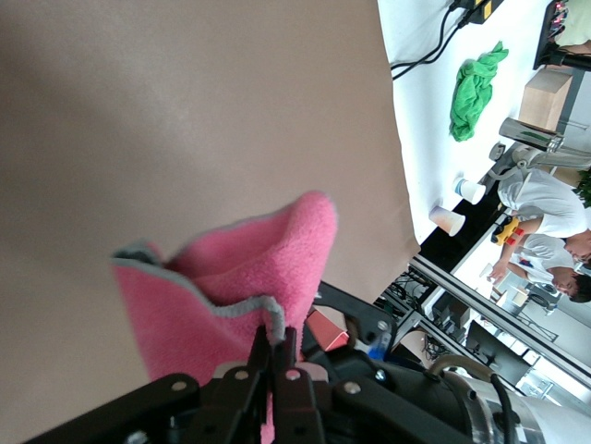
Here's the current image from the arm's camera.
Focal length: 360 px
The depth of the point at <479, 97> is ninety-three centimetres.
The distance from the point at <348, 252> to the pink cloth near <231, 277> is seventy-nine centimetres.
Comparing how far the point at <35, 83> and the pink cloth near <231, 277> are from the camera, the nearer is the pink cloth near <231, 277>.
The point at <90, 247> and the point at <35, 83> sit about twenty centimetres from each other.
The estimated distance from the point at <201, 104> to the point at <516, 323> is one hundred one centimetres.
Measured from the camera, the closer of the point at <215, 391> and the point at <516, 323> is the point at <215, 391>.
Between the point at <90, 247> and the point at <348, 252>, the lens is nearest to the point at <90, 247>.
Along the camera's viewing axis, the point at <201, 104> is forty-seven centimetres out.
